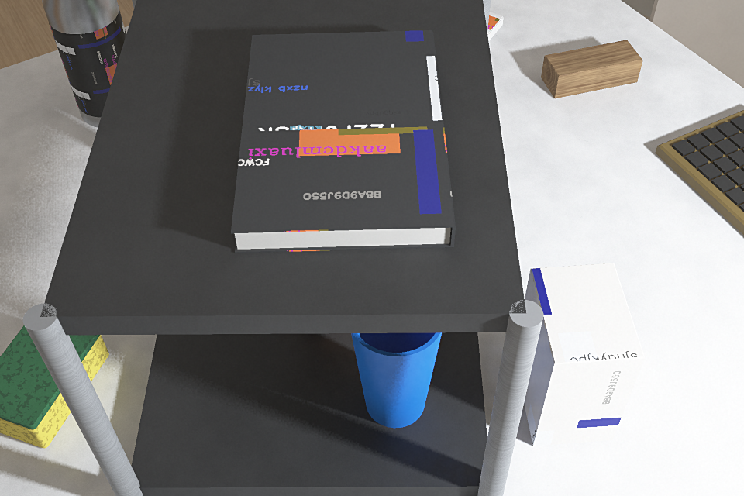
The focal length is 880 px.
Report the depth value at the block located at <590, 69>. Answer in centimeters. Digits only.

93.6

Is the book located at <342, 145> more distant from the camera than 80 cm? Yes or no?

no

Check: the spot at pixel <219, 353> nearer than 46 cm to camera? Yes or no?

no

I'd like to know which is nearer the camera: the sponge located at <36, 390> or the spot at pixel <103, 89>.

sponge located at <36, 390>

